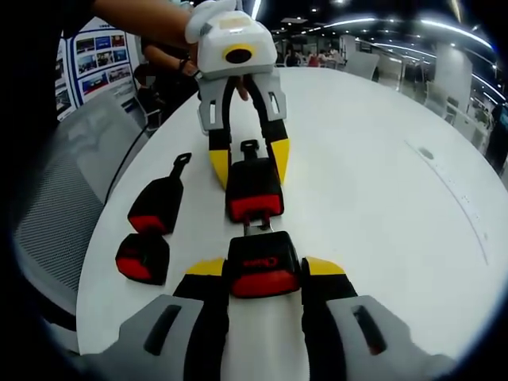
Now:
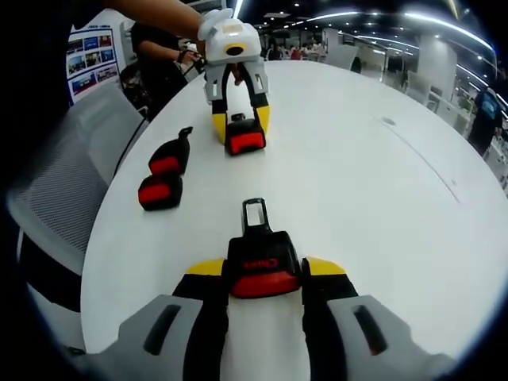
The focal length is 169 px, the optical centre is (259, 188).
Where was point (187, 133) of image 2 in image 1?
[184, 163]
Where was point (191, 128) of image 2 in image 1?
[190, 155]
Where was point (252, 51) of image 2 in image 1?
[263, 56]
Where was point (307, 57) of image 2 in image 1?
[325, 64]
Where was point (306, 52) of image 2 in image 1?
[324, 59]
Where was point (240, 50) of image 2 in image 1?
[247, 55]
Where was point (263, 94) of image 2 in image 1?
[279, 120]
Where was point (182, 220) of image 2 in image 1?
hidden
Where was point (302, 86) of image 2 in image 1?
[324, 100]
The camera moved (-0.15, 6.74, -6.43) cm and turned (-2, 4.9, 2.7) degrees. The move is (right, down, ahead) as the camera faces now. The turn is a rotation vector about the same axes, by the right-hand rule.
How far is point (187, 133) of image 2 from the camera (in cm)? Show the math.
In image 1: (184, 163)
Lens distortion: too large to triangulate
Depth ≈ 30.1 cm
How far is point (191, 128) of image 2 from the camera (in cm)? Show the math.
In image 1: (190, 155)
Lens distortion: too large to triangulate
Depth ≈ 31.7 cm
